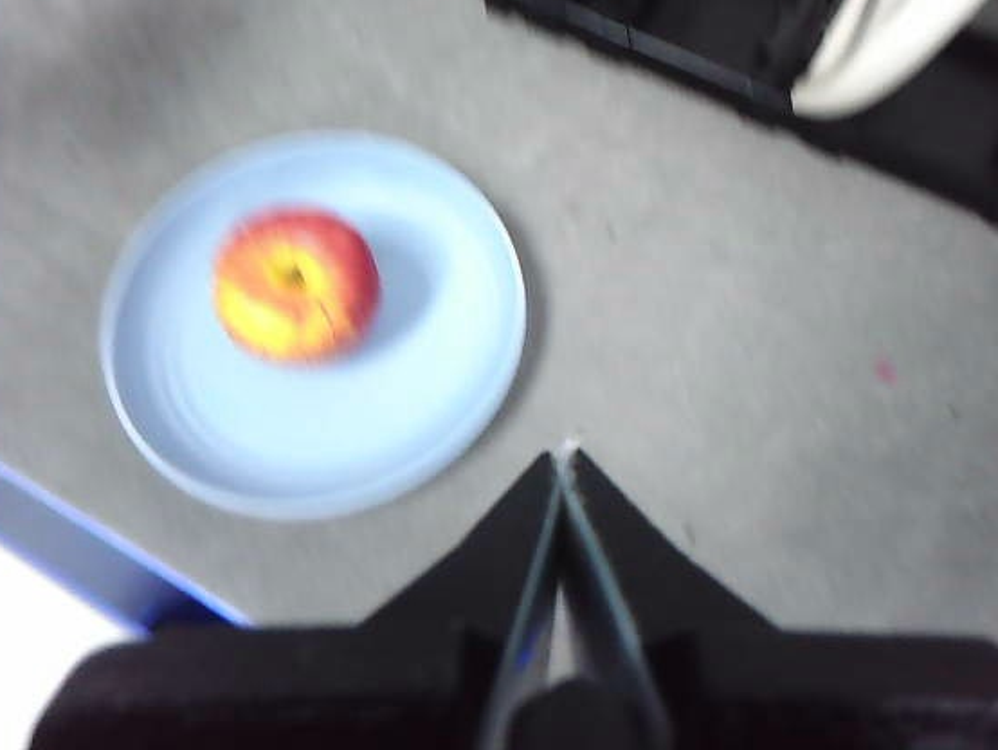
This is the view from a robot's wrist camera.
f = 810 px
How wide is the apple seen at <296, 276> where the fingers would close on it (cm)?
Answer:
~6.7 cm
